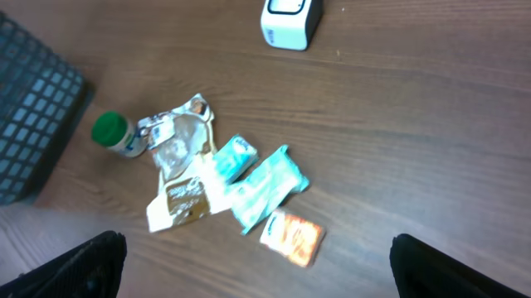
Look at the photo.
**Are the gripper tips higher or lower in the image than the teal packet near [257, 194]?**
lower

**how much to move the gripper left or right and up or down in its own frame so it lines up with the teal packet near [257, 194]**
left 1.0 cm; down 15.9 cm

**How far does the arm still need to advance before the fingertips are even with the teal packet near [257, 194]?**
26.3 cm

